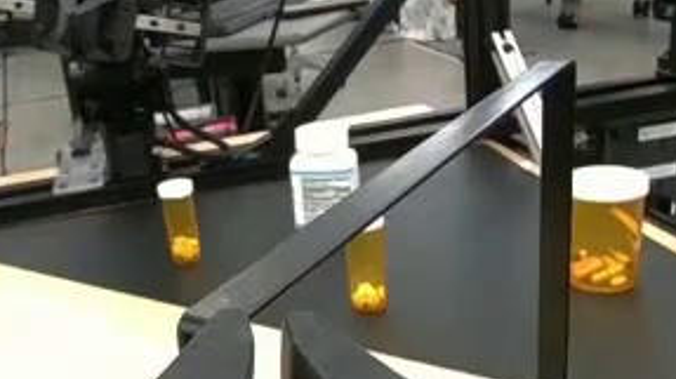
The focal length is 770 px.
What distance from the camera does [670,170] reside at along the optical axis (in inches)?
35.92

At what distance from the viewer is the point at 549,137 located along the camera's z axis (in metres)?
0.28

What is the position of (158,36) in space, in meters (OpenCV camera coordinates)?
(-0.141, -0.120, 0.588)

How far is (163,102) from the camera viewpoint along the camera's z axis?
76.5cm

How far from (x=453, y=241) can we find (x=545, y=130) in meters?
0.30

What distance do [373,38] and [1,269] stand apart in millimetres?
464

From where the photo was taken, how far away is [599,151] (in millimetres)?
886

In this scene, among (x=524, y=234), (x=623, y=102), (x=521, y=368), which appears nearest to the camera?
(x=521, y=368)

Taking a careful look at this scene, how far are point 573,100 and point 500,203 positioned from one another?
1.221ft

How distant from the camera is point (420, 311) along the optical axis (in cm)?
48.3

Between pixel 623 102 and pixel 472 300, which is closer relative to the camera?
pixel 472 300

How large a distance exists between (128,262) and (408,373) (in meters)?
0.32

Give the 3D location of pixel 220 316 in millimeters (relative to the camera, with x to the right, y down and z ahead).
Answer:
(-16, 17, 100)

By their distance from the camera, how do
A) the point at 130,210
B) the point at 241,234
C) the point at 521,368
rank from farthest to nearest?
the point at 130,210
the point at 241,234
the point at 521,368

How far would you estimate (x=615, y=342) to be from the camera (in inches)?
17.36

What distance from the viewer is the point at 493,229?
594 millimetres

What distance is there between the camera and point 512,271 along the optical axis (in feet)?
1.73

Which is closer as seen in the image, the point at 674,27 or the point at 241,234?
the point at 241,234

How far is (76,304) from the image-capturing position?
1.380 feet

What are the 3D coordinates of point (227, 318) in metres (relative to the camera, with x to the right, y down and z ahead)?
(-0.015, 0.017, 0.100)

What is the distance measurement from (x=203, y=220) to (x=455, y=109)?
0.35 m

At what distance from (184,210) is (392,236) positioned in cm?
16.0
